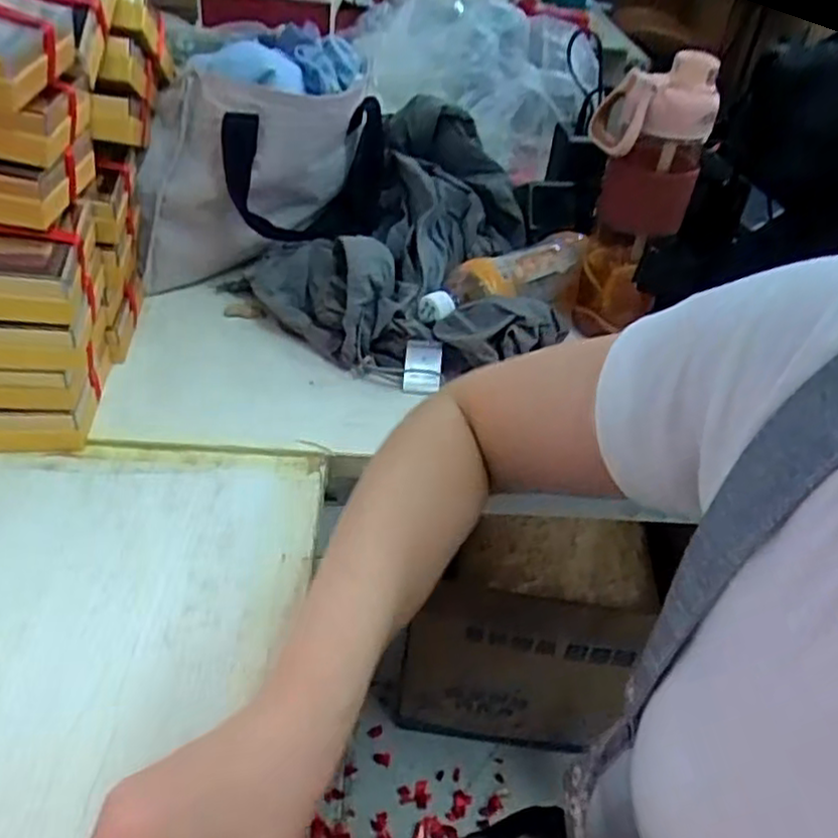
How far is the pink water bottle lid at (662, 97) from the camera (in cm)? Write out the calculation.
Edge pixels: (593, 114), (717, 114)
Physical size ≈ 9.9 cm
Size in the image = 717 - 593 = 124 px
Focal length ≈ 730 px
Depth = focal length × physical size / size in the image = 730 × 9.9 / 124 = 58.3 cm
